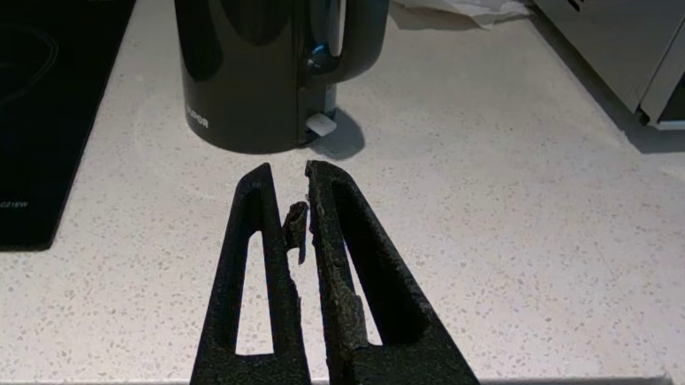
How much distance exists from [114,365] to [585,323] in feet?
0.89

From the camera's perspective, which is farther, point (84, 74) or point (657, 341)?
point (84, 74)

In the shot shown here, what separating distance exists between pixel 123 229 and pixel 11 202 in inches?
3.33

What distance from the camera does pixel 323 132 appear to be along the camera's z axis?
1.392 ft

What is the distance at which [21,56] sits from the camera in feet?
1.61

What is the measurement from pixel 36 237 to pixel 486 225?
0.30m

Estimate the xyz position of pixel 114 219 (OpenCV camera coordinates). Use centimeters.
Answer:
(-15.6, 1.8, 37.2)

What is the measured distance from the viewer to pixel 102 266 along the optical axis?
34.4cm

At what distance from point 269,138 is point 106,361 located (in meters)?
0.20

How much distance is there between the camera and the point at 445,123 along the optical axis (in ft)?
1.58

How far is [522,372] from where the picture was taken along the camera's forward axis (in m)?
0.32

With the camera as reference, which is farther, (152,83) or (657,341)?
(152,83)

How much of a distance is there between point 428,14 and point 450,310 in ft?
1.22

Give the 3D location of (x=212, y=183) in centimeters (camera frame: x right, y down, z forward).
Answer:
(-9.5, -0.7, 40.7)

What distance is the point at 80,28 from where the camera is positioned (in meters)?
0.54

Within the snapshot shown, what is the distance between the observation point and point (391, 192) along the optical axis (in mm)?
418

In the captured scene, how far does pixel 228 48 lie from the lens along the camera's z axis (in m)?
0.38

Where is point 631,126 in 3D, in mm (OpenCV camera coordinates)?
(230, -53, 497)

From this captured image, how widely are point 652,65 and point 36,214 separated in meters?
0.45

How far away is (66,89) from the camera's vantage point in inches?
18.24
